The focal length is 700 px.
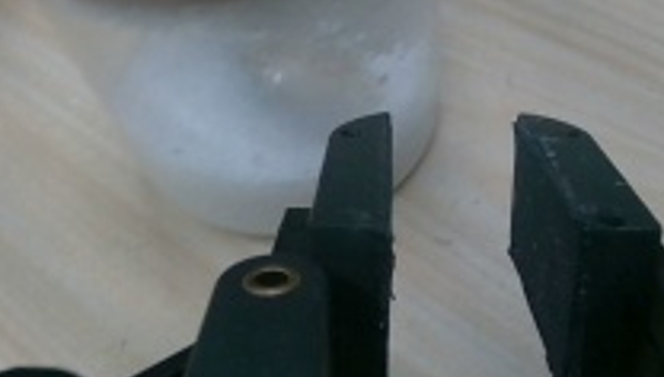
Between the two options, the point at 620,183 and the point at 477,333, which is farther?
the point at 477,333

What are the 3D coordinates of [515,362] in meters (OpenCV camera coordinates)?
(0.038, 0.036, 0.144)

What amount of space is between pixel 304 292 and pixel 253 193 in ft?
0.273

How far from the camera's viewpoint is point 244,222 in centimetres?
16.3

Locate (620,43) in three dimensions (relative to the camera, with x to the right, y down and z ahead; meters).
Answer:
(0.081, -0.040, 0.184)

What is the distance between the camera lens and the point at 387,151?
0.306ft

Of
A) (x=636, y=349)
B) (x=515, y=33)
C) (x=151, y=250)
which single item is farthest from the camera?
(x=515, y=33)

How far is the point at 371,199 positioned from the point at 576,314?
1.04 inches

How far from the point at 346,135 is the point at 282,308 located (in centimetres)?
3.6

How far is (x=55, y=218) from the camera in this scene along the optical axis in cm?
17.6

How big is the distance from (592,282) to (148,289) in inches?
4.45

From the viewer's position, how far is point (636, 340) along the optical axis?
0.076 m

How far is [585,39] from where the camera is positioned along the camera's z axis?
0.186 meters

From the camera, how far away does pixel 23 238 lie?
17.4 cm

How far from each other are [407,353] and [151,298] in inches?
2.30

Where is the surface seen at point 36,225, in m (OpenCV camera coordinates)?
(-0.071, 0.008, 0.175)

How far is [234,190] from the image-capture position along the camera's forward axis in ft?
0.502

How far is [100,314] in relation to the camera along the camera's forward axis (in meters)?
0.161

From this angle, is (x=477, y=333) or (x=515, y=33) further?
(x=515, y=33)

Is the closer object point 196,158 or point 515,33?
point 196,158

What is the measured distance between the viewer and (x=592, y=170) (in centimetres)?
8.4

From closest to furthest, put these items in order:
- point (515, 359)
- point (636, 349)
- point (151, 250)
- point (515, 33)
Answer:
1. point (636, 349)
2. point (515, 359)
3. point (151, 250)
4. point (515, 33)
